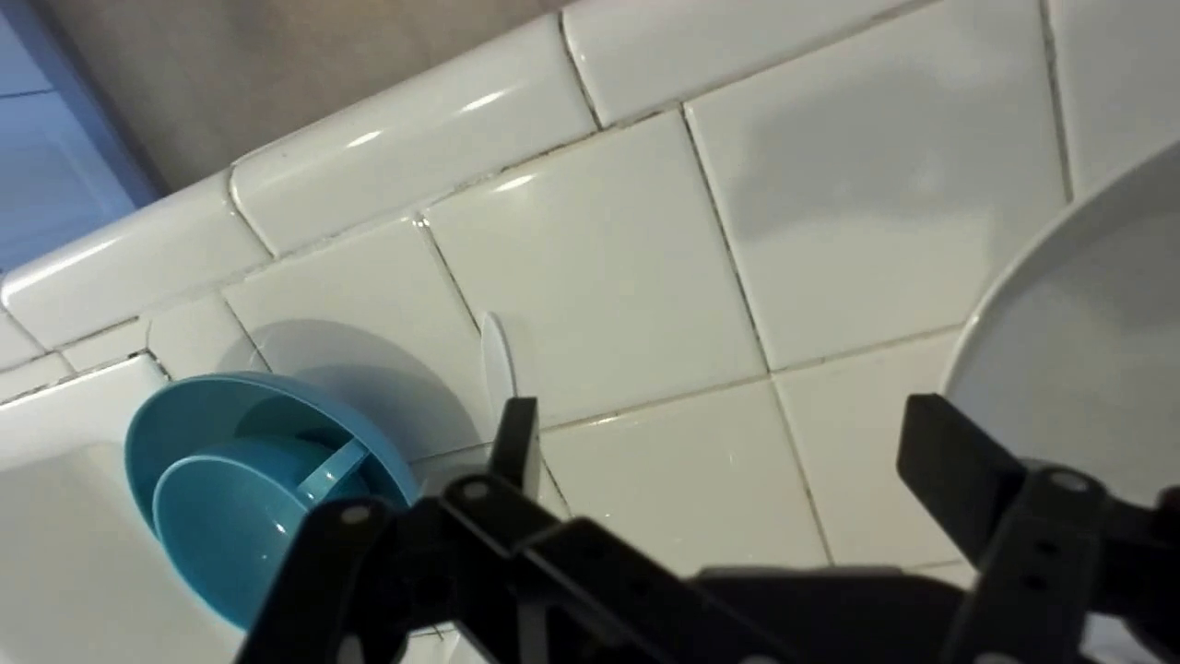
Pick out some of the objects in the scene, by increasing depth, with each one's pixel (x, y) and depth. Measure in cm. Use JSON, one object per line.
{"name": "white plate", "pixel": [1071, 357], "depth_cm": 23.3}
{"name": "blue bowl", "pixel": [224, 469], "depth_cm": 32.5}
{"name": "blue cup", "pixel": [227, 516], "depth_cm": 33.7}
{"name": "white sink", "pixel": [84, 578], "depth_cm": 44.3}

